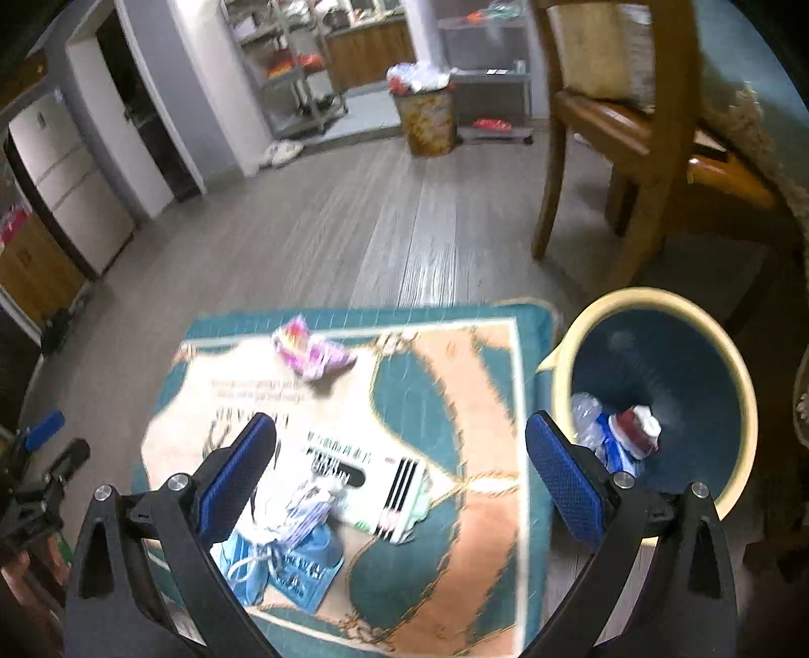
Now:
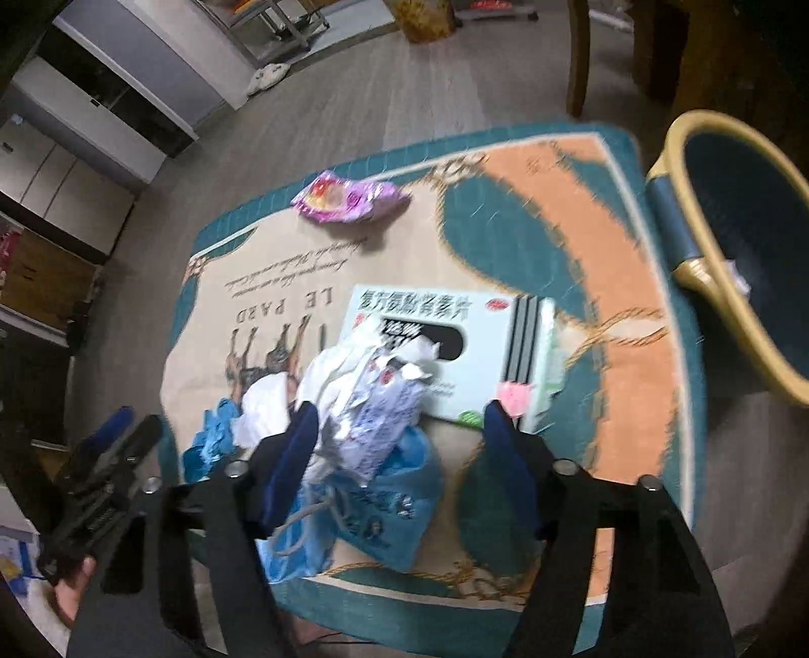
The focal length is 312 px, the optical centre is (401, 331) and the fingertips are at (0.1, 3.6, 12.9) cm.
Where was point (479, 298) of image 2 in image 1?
[380, 454]
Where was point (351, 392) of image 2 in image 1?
[286, 500]
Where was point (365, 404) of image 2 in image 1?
[295, 508]
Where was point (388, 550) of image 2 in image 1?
[302, 598]
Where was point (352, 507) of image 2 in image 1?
[282, 565]
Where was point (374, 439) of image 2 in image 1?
[298, 527]
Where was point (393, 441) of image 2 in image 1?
[309, 530]
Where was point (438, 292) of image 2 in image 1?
[355, 444]
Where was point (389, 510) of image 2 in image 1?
[305, 571]
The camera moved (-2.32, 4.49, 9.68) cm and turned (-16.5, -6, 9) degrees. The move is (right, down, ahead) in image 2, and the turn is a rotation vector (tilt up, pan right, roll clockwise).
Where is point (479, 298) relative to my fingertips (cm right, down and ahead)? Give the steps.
In image 1: (380, 454)
Lens distortion: too large to triangulate
Depth by eye: about 16.6 cm
Right of the camera: about 4.3 cm
Down from the camera: about -1.8 cm
From the fingertips = (right, down, depth) - fingertips = (4.3, -1.8, 16.6) - (0.1, 3.6, 12.9) = (4.2, -5.4, 3.7) cm
Between the fingers? no
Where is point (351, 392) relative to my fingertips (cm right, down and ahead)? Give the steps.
In image 1: (286, 500)
Lens distortion: too large to triangulate
Depth by eye: about 12.7 cm
Right of the camera = (x - centre x) * depth / focal length = (351 - 401) * 12.7 / 312 = -2.0 cm
Down from the camera = (y - centre y) * depth / focal length = (392 - 331) * 12.7 / 312 = 2.5 cm
From the fingertips = (right, down, depth) - fingertips = (-2.0, 2.5, 12.7) - (0.1, 3.6, 12.9) = (-2.1, -1.1, -0.2) cm
Between the fingers? maybe
